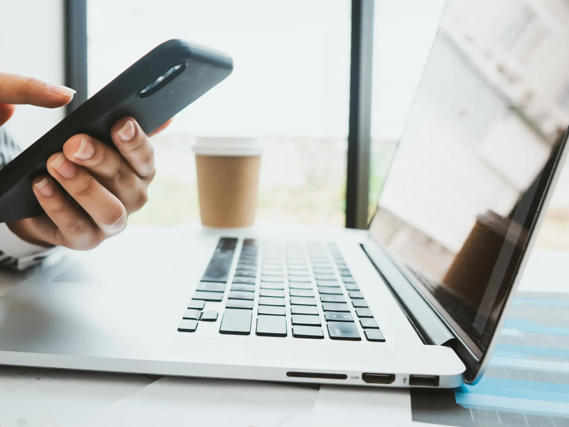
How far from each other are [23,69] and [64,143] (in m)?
1.15

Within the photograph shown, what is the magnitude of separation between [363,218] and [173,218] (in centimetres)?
121

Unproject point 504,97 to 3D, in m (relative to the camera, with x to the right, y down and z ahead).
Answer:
(0.16, -0.09, 0.41)

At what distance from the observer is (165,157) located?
5.02ft

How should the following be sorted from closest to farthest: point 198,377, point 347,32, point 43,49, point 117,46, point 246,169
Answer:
point 198,377, point 246,169, point 347,32, point 43,49, point 117,46

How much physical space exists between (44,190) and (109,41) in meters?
1.46

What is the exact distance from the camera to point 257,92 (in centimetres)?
170

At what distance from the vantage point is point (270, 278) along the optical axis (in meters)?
0.44

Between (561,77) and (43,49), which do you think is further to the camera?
(43,49)

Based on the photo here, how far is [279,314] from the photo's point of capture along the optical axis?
1.12ft

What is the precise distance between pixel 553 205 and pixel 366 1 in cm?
88

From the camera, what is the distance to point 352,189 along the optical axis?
108cm

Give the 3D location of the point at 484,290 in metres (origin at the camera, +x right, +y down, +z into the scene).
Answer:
(0.12, 0.05, 0.31)

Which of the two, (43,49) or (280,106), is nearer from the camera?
(43,49)

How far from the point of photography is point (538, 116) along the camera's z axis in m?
0.34

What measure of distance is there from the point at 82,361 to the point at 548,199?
0.27 m

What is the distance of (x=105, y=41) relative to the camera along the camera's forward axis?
1.63 m

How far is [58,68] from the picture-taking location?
1422 mm

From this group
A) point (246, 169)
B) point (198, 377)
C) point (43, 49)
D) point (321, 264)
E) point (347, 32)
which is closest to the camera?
point (198, 377)

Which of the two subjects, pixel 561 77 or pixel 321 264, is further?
pixel 321 264

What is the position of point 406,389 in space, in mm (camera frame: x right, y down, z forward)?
(68, 100, 296)

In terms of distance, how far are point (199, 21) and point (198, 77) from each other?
152 centimetres

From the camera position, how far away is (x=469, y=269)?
0.35 metres
